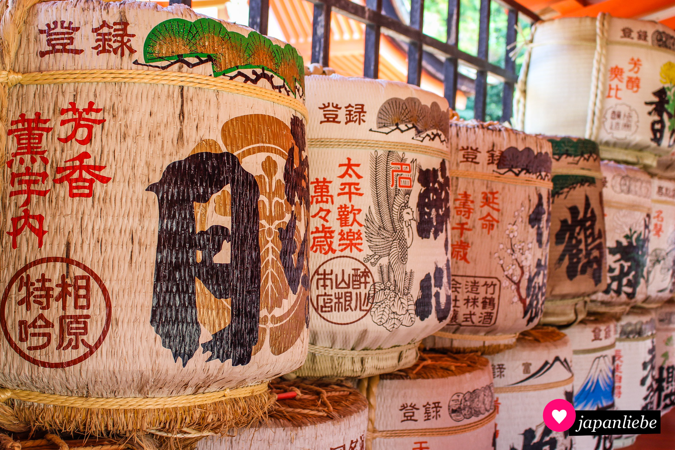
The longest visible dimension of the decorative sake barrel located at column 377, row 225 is 0.56m.
